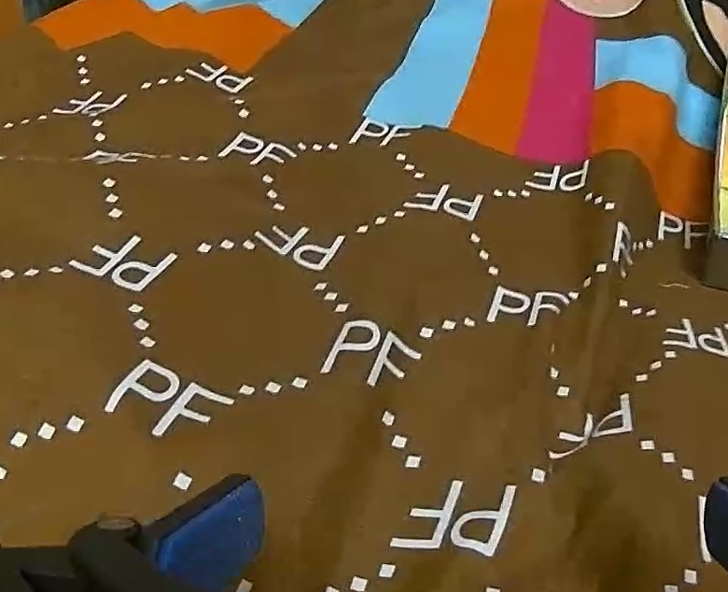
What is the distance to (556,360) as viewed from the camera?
0.258 m

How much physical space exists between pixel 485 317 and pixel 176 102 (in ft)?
0.647

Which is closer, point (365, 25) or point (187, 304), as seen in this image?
point (187, 304)

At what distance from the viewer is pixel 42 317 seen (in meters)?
0.214

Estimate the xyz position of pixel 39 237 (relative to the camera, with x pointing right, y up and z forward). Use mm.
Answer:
(-124, 22, 241)

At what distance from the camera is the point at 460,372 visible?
244 millimetres

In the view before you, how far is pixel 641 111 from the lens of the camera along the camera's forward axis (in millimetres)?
367

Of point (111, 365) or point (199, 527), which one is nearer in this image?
point (199, 527)

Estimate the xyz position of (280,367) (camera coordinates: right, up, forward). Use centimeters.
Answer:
(-2.8, -2.3, 22.9)

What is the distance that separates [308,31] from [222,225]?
203 mm

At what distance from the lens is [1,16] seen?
1.474 ft

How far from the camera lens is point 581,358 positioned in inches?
10.25

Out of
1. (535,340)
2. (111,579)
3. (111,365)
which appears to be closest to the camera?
(111,579)

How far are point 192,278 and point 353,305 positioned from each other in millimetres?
61

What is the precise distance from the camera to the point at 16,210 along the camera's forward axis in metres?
0.246

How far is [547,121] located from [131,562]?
0.361 meters

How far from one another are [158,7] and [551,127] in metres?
0.266

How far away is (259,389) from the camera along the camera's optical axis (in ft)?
0.717

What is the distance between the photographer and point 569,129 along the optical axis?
0.380m

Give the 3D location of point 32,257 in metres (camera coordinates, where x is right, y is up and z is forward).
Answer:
(-0.122, 0.014, 0.232)

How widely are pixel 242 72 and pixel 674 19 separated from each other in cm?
30.0

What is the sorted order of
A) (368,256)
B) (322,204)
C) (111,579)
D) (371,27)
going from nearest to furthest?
(111,579), (368,256), (322,204), (371,27)
